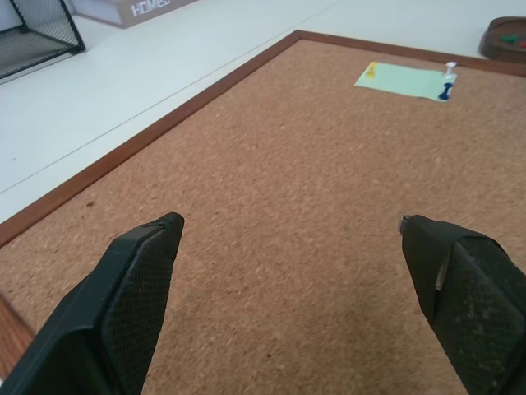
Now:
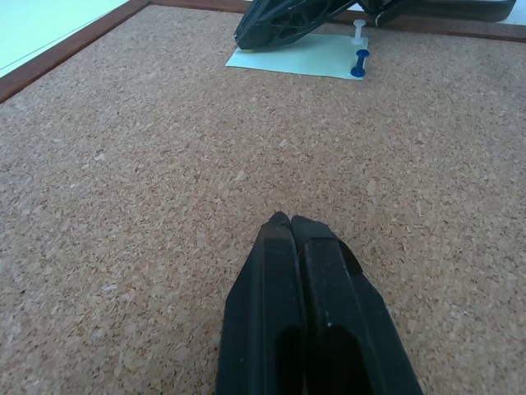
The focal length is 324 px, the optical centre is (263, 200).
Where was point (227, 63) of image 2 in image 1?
[355, 84]
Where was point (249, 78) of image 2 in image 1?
[369, 94]
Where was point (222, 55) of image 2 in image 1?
[351, 78]
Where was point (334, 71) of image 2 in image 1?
[427, 94]
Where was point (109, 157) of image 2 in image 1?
[287, 128]
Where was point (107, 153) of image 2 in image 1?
[285, 126]
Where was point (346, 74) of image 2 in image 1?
[435, 97]
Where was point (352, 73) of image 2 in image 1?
[439, 97]
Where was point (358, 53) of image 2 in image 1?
[445, 84]
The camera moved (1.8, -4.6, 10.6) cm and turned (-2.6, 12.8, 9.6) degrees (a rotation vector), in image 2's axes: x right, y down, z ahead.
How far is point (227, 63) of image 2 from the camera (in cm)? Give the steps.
Same point in image 1: (355, 84)
Lens distortion: small
Corrected for the turn = (355, 84) rotated by (2.6, -12.8, -9.6) degrees = (260, 63)
Shift in x = 260 - 227 = 33 px
Pixels from centre = 260 - 263 = -3 px
Depth = (focal length * move right - pixels from centre * move ahead) / shift = (324 * 1.8 - (-3) * 10.6) / 33 = (583.2 - (-31.8)) / 33 = 615 / 33 = 18.6 cm
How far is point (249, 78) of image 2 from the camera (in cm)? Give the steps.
Same point in image 1: (369, 94)
Lens distortion: small
Corrected for the turn = (369, 94) rotated by (2.6, -12.8, -9.6) degrees = (275, 72)
Shift in x = 275 - 249 = 26 px
Pixels from centre = 275 - 263 = 12 px
Depth = (focal length * move right - pixels from centre * move ahead) / shift = (324 * 1.8 - 12 * 10.6) / 26 = (583.2 - 127.2) / 26 = 456 / 26 = 17.5 cm
